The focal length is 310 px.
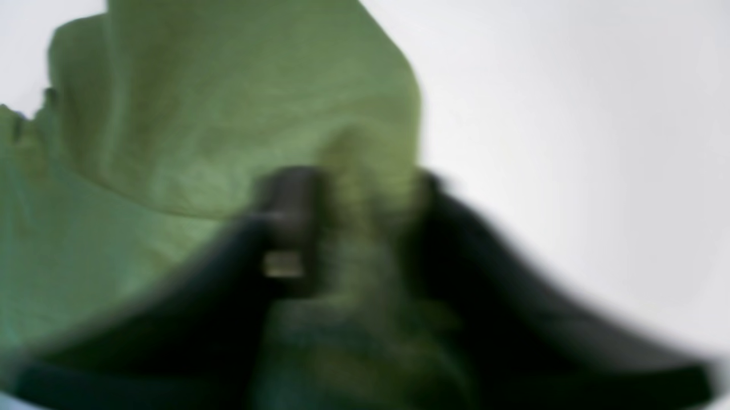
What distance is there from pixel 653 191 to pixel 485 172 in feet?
0.204

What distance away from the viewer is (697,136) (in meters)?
0.118

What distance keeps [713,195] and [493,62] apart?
9.7 centimetres

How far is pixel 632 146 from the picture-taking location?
12.2 cm

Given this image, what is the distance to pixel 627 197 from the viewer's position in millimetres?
120

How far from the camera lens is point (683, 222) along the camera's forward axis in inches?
4.53

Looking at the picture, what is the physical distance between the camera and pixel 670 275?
0.113 meters

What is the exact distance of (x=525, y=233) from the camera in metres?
0.124

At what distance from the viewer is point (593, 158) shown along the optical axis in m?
0.124

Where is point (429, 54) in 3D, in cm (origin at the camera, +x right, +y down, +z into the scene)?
(2.9, -6.8, 14.1)

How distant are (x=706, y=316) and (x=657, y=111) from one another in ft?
0.257

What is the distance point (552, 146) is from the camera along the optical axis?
0.128m

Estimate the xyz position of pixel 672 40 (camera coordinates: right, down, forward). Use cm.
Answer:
(12.4, -6.7, 12.4)

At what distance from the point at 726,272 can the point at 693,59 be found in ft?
0.274

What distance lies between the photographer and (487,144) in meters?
0.133

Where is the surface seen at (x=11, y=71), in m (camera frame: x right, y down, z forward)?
(-0.209, -0.079, 0.179)

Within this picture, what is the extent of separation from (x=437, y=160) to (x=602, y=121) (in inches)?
2.63

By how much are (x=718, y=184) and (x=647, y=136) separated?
0.097ft
